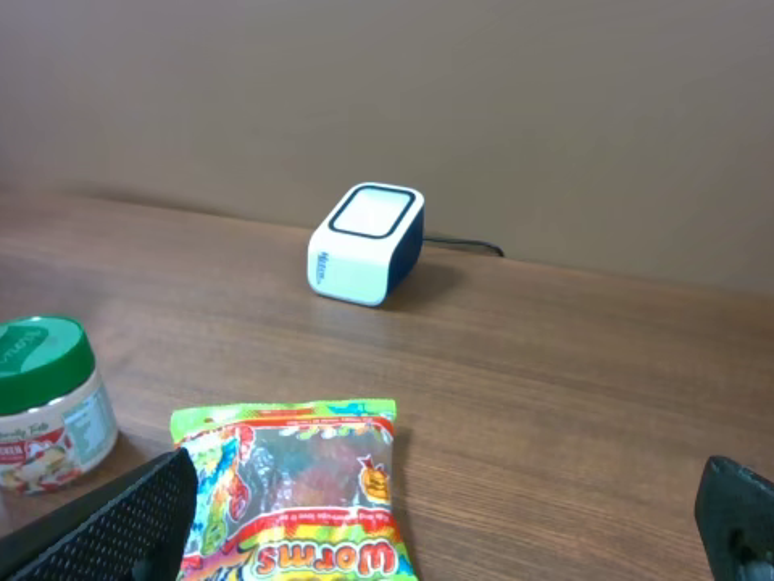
- If the candy bag at x=292, y=460 were slid to the green-lidded jar, which way would it move in the image, down or up?
= up
- Moving the gripper left: does that take it away from the green-lidded jar? Write 1 for yes and 0 for no.
= 0
- With respect to the green-lidded jar, is the candy bag at x=292, y=460 on the right or the left as seen in the photo?
= right
- The white barcode scanner is the destination. Which way should the green-lidded jar be pushed: left or right?
= right
- Tell me whether the white barcode scanner needs to go down or up in the image to reach the candy bag at x=292, y=460.
= down
- To get to the green-lidded jar, which way along the depth axis does the white barcode scanner move, closer to the camera or farther from it?
= closer
